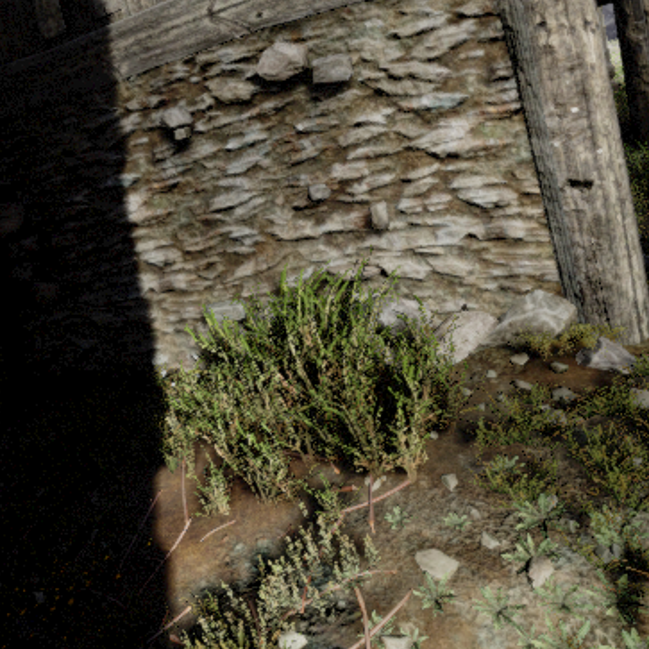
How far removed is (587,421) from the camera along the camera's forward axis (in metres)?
3.39

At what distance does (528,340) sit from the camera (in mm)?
3947

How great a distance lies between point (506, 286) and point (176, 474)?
8.09ft

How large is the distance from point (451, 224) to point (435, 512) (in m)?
1.89

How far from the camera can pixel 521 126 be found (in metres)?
3.72

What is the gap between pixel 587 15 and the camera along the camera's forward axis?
341 centimetres

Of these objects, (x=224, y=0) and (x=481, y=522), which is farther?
(x=224, y=0)

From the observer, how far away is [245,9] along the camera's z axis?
3.65 meters

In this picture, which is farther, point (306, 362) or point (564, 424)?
point (306, 362)

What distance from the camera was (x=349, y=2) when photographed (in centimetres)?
356

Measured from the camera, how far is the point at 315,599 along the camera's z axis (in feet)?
8.22

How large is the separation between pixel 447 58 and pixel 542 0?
23.4 inches

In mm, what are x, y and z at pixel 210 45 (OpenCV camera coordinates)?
(-814, -2005, 3789)

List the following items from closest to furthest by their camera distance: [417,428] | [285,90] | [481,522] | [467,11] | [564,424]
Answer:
[481,522]
[417,428]
[564,424]
[467,11]
[285,90]

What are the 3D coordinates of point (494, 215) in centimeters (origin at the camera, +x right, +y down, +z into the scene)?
(109, -75, 392)

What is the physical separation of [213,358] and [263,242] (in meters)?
1.00

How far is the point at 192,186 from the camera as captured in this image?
4222mm

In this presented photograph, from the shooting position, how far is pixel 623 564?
2583 millimetres

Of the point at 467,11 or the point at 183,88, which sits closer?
the point at 467,11

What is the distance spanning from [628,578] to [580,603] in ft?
0.76

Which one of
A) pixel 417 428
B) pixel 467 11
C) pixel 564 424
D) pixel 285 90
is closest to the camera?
pixel 417 428

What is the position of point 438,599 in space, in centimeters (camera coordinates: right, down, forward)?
(42, 105, 254)

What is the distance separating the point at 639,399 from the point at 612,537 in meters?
0.95
